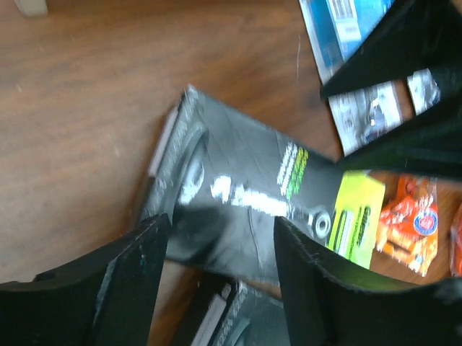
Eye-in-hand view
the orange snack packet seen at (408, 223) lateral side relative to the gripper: right
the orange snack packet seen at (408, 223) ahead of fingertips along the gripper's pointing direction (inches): 2.8
